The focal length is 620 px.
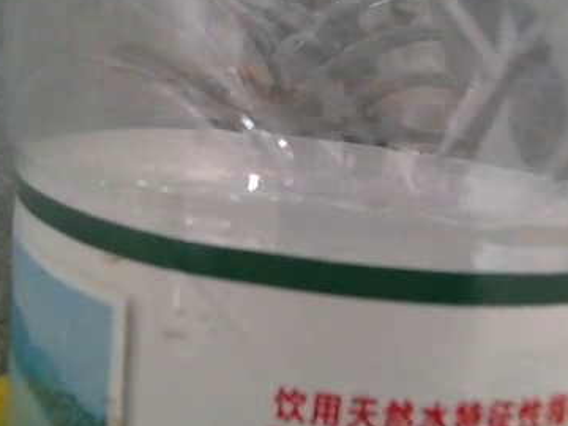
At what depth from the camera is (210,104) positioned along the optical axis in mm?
88

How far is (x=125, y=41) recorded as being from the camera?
0.283ft

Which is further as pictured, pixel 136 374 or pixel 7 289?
pixel 7 289

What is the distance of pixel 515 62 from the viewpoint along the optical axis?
3.72 inches

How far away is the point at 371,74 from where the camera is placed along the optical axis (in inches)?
3.57

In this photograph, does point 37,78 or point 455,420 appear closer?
point 455,420

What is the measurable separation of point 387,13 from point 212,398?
6.3 cm

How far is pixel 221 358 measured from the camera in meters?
0.049

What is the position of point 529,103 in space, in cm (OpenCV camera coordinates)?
(3.8, -1.7, 9.6)

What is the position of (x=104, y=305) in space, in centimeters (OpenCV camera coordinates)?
(-1.5, 0.7, 5.1)

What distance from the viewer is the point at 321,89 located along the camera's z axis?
3.52 inches

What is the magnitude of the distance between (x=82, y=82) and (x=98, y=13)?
10 mm

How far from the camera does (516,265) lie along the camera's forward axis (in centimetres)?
4.9

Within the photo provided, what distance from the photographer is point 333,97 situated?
0.295 feet

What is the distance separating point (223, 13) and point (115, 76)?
1.8 cm

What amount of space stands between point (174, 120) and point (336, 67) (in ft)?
0.081

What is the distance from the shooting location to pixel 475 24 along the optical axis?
0.304 ft

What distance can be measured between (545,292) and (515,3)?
0.060 metres

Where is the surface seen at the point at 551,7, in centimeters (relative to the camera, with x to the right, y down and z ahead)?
(4.2, -3.2, 9.4)

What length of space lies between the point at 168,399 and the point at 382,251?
2.1 centimetres

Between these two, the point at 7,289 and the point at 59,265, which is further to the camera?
the point at 7,289
